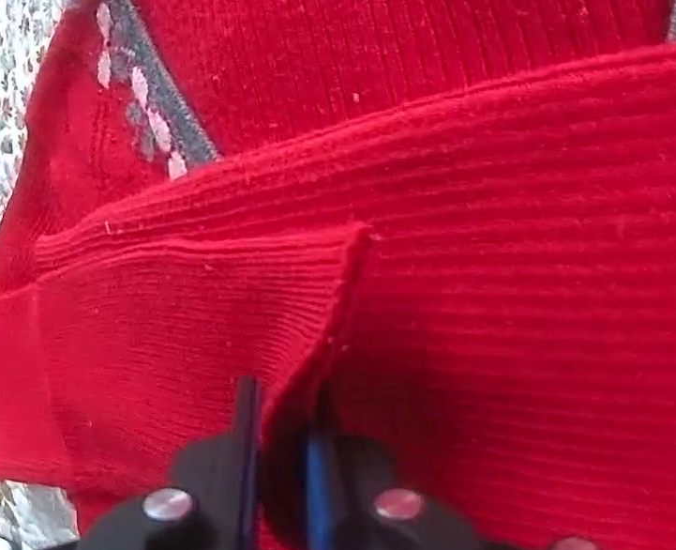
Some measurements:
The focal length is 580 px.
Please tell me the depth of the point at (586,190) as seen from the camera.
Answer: ~8.3 centimetres
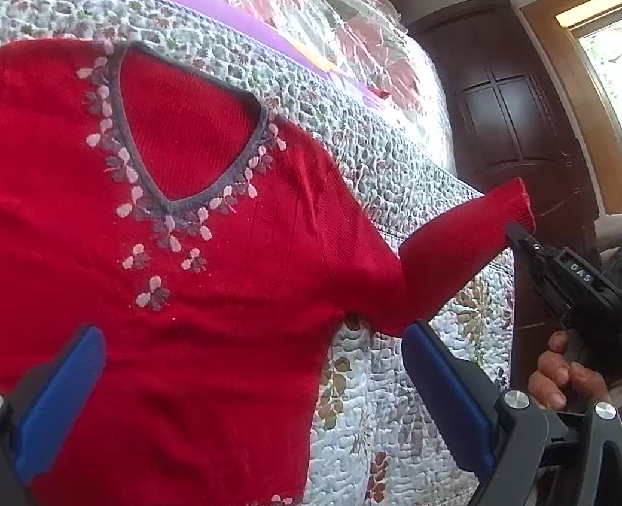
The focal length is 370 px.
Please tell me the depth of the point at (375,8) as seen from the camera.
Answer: ~114.7 centimetres
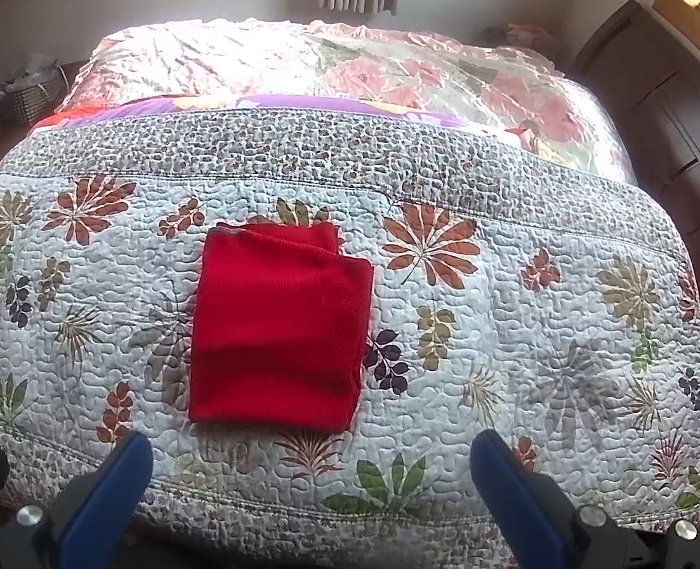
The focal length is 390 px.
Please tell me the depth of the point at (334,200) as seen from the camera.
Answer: ~67.3 centimetres
